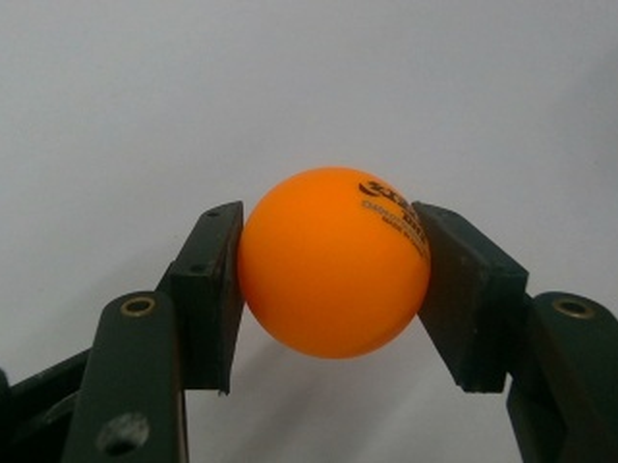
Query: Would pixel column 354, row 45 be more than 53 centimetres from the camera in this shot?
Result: no
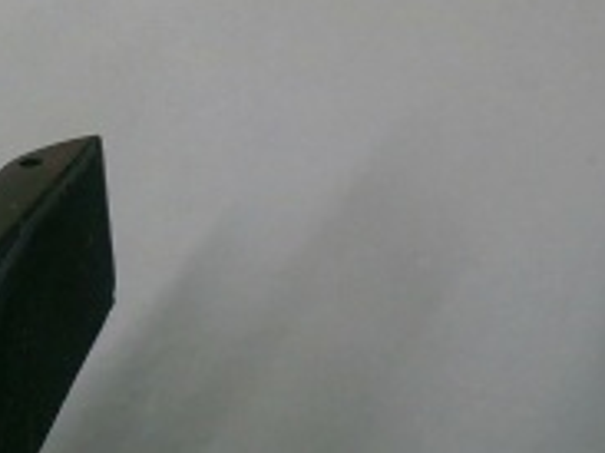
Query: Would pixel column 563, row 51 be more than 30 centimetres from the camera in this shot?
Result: no
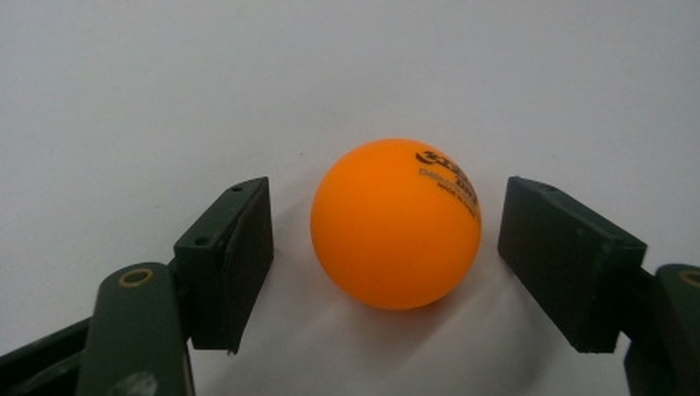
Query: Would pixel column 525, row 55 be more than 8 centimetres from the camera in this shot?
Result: yes
